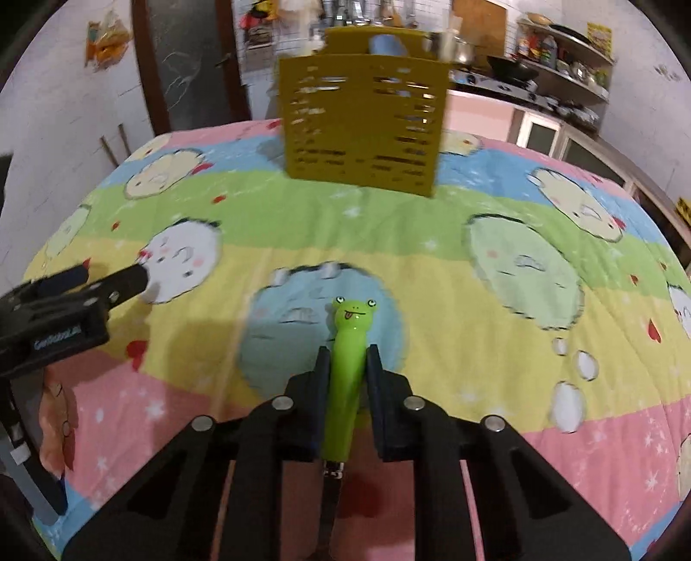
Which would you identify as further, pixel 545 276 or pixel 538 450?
pixel 545 276

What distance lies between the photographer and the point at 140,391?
0.382ft

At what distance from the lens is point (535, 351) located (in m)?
0.129

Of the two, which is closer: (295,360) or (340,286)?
(295,360)

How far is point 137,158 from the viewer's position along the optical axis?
36.1cm

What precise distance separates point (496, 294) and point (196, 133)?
0.550 meters

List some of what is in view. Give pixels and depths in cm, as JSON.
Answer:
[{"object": "frog handle", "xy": [348, 371], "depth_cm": 11.0}]

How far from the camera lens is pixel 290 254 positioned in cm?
18.5

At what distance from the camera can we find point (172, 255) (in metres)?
0.190

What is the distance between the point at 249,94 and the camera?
3.766ft

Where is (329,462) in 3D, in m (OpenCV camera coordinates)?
(-0.007, 0.074, 0.092)

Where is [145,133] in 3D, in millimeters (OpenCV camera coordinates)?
(-1254, -936, 1105)

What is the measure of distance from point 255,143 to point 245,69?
1.274 m

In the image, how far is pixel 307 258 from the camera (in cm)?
18.2

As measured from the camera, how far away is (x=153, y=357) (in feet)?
0.433

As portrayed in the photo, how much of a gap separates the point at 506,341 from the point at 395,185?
170 mm

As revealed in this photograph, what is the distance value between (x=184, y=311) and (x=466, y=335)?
0.178 m

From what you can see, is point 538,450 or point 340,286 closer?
point 538,450
